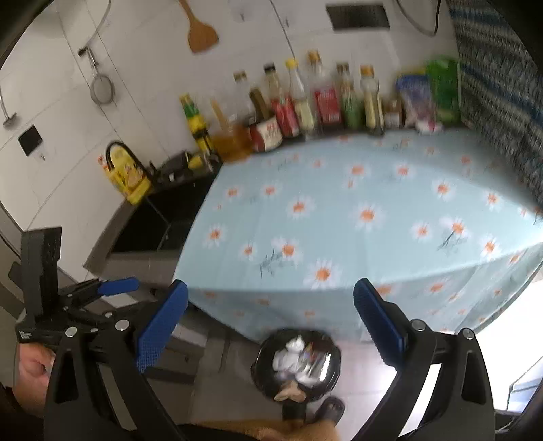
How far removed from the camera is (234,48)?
0.438 metres

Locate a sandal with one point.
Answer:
(331, 409)

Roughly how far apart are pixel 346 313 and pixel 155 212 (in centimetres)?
81.4

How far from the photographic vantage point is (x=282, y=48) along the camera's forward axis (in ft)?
1.399

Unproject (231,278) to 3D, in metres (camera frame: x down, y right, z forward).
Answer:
(0.092, -0.065, 0.345)

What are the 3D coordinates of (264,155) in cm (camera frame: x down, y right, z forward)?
(-21.0, -1.3, 60.0)

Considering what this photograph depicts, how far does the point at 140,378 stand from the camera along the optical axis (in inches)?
1.66

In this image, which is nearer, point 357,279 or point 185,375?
point 357,279

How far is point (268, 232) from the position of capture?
15.27 inches

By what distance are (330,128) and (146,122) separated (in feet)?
2.245

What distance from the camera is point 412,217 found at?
29.3 centimetres

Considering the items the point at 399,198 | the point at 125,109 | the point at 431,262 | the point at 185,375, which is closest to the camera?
the point at 431,262

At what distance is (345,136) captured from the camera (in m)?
0.526

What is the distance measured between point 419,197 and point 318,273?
24.1 cm

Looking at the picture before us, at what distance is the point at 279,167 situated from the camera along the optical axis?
0.523 m

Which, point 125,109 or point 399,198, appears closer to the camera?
point 399,198

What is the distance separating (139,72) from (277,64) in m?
0.494

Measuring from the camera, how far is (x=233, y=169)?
23.77 inches
